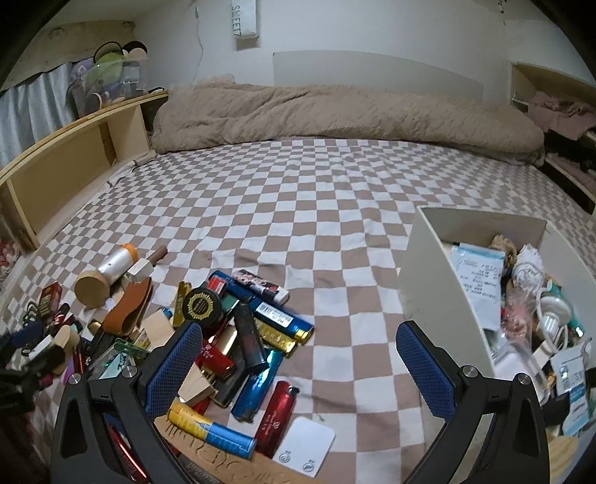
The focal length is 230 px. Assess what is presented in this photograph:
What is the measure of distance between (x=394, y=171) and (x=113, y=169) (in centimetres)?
111.6

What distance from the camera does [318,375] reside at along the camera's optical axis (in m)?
0.198

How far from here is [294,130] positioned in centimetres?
78.7

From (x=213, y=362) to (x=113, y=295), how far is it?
0.776 feet

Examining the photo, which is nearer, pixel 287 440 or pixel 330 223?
pixel 287 440

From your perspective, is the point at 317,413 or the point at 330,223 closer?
the point at 317,413

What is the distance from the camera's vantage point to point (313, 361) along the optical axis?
8.26 inches

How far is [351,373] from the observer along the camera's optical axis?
0.195 m

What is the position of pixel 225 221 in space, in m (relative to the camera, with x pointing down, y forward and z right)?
(-0.066, 0.419, -0.141)

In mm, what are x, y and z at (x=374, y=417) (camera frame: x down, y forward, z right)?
(143, 159, 66)

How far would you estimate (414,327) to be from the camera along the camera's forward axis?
0.315 feet

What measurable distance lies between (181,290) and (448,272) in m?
0.312

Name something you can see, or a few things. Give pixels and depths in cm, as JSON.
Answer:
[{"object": "white card", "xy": [306, 443], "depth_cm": 14.5}, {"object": "red lighter", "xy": [277, 416], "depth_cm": 16.4}, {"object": "white box", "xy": [440, 290], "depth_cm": 15.9}]

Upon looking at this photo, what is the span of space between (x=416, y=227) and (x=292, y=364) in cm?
18.4

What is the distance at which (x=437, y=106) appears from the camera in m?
0.639

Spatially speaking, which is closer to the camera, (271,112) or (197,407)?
(197,407)

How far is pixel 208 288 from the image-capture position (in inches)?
9.63

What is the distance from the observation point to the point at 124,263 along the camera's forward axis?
0.306 m
